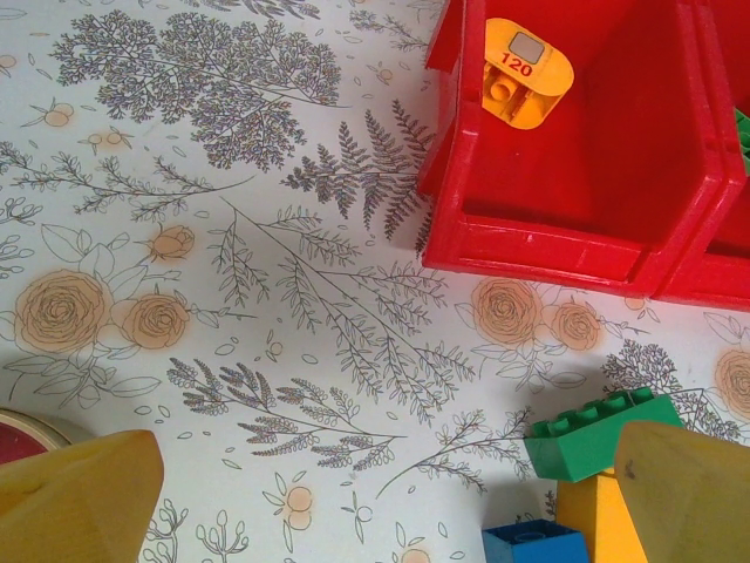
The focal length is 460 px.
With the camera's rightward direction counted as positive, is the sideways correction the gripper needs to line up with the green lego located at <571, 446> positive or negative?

Positive

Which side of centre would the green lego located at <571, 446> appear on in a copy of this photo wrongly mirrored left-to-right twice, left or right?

Right

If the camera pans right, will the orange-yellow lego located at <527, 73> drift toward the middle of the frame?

Yes

